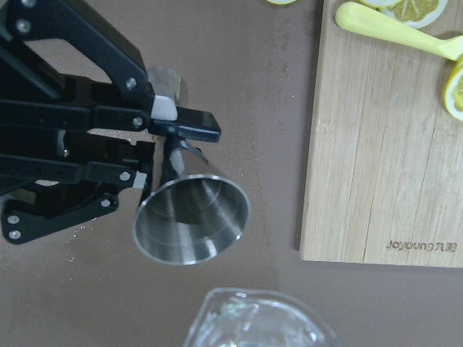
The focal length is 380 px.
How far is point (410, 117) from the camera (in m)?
0.346
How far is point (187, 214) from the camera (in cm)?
18.2
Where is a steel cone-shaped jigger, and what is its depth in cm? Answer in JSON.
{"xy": [191, 217], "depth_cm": 18.2}
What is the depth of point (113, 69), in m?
0.168
